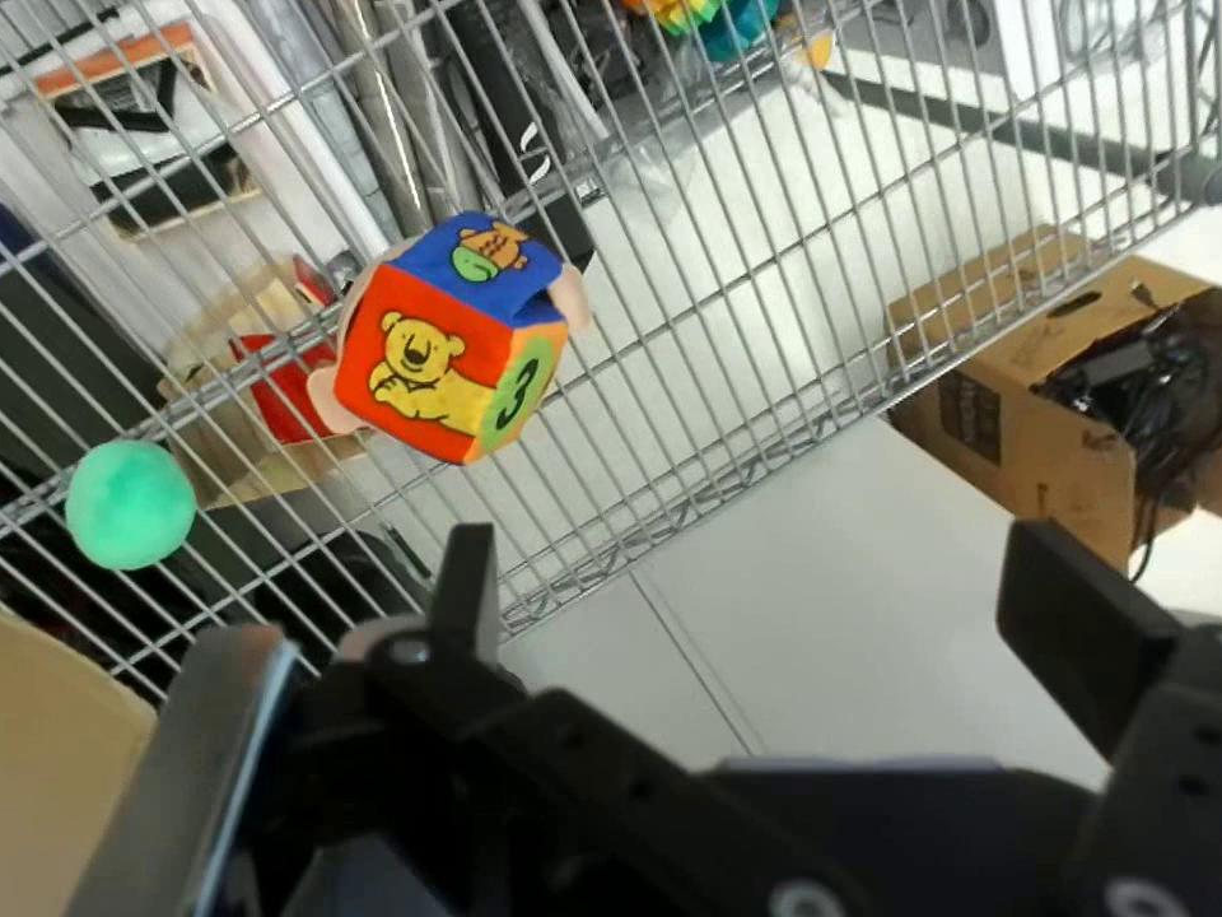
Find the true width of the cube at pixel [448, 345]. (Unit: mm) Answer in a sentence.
The width of the cube at pixel [448, 345] is 110 mm.

